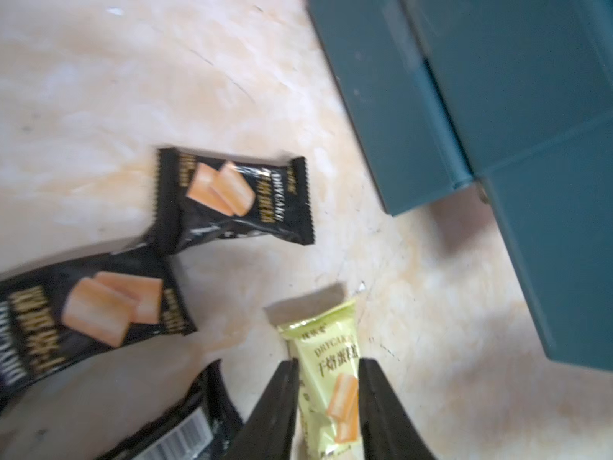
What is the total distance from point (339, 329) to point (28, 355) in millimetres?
132

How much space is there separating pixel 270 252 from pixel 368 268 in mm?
78

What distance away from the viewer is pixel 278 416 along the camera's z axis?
0.076m

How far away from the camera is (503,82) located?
0.409 ft

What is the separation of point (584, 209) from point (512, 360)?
0.676 ft

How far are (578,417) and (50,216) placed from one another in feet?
1.655

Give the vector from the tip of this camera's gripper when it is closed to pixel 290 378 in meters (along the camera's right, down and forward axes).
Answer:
(-0.013, 0.001, -0.001)

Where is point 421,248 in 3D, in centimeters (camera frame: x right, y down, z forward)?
(10.5, 1.6, 22.7)

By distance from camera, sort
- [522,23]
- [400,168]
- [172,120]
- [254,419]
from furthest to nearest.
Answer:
[400,168] → [172,120] → [522,23] → [254,419]

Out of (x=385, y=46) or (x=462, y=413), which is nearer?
(x=385, y=46)

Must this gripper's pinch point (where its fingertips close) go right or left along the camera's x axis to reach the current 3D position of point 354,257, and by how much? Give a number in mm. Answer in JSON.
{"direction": "right", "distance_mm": 29}

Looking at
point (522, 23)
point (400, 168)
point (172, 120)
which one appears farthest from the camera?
point (400, 168)

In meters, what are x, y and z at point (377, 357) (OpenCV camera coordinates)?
(0.051, 0.084, 0.181)

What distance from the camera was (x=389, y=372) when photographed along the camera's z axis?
0.599 feet

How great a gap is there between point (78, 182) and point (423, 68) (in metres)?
0.198

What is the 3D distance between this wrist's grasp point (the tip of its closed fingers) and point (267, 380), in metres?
0.066

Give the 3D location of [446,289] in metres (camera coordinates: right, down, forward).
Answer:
(0.130, 0.052, 0.229)

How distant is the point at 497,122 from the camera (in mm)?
132

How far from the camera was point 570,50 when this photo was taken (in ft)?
0.333

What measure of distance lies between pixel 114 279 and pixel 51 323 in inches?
0.88

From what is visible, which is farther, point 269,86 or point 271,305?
point 269,86

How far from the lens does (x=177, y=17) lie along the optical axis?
17.5cm

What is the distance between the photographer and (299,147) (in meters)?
0.194

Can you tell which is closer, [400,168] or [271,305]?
[271,305]

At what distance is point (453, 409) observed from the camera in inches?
7.87

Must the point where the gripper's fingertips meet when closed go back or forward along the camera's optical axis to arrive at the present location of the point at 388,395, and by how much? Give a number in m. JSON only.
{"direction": "back", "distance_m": 0.022}

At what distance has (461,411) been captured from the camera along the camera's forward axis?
0.203m
